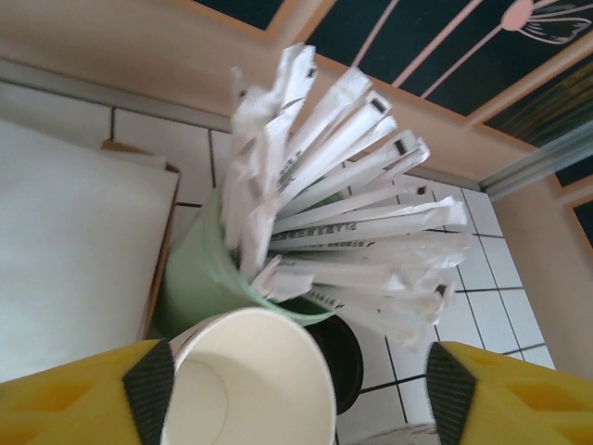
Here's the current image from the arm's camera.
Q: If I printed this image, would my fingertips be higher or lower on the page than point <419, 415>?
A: Higher
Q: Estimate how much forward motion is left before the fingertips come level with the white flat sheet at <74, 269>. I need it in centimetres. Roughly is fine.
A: Approximately 14 centimetres
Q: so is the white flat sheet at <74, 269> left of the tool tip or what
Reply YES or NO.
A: YES
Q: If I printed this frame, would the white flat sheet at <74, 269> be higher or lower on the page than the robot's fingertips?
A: Higher
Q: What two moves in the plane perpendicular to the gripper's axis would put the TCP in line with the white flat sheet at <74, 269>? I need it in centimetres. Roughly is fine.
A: Left: 15 centimetres / down: 6 centimetres
